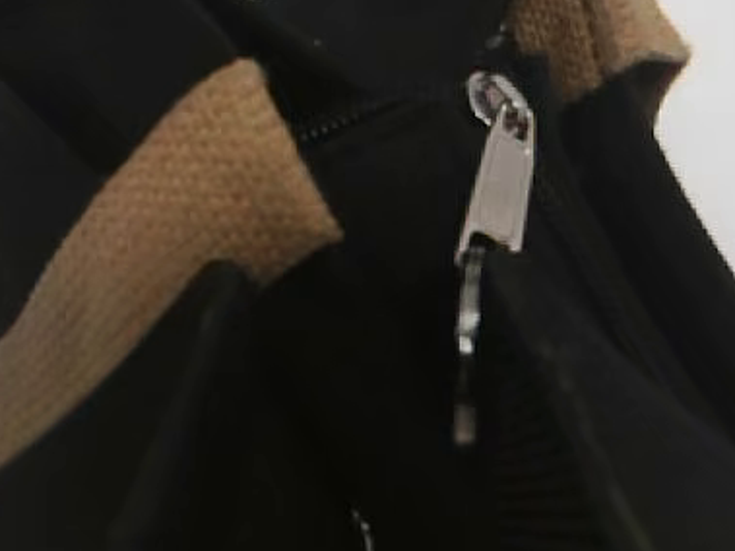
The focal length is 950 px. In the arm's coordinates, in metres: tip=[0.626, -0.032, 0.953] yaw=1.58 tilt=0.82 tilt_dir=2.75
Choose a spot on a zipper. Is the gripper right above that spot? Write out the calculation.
Zipper: at (396, 107)
Where the gripper would land: (371, 339)
Offset right in the image ≈ -0.001 m
Offset up in the image ≈ 0.028 m
Image right, in the arm's axes = (cos(yaw), sin(yaw)) = (cos(1.58), sin(1.58)) = (-0.009, 1.000)
Image up, in the arm's axes = (-sin(yaw), cos(yaw)) = (-1.000, -0.009)
Move = offset right × image right + offset up × image up = -0.001 × (-0.009, 1.000) + 0.028 × (-1.000, -0.009) = (-0.028, -0.001) m
Goal = tip + move = (0.626, -0.032) + (-0.028, -0.001) = (0.598, -0.033) m
Length of the move = √((-0.028)² + (-0.001)²) = 0.028 m
Lined up (within 0.02 m)? 0.028 ≥ 0.02, so no
